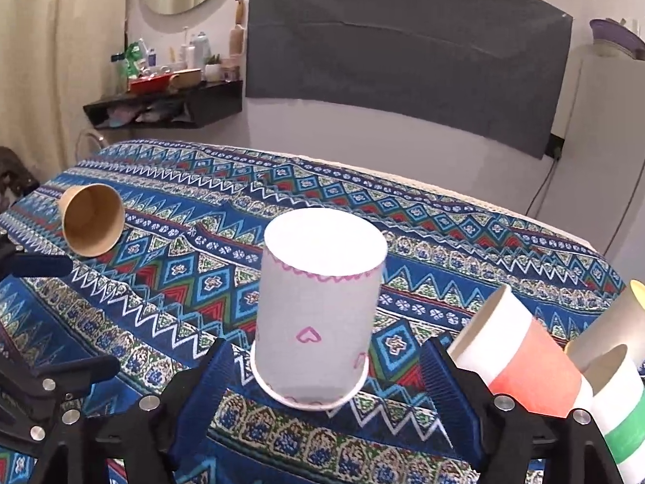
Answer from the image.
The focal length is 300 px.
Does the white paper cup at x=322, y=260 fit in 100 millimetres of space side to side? Yep
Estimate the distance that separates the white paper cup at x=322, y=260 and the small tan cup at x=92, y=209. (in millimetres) 294 millimetres
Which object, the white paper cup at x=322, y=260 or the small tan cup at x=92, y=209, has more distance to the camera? The small tan cup
